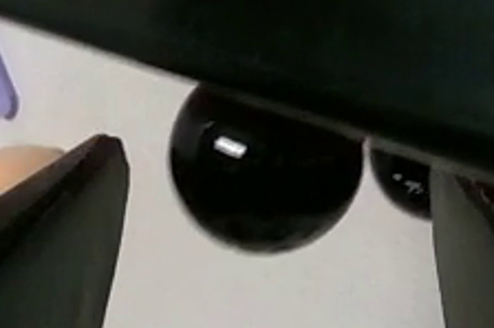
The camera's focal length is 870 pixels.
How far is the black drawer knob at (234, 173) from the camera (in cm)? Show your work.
Real size ≈ 2.8 cm
Edges: (169, 152), (344, 210)
Size in the image = sqrt((344 - 169)^2 + (210 - 152)^2) = 184 px
Distance = focal length * real size / size in the image = 870 * 2.8 / 184 = 13.2 cm
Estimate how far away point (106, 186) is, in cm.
13.6
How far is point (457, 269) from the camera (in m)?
0.123
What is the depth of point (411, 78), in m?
0.081
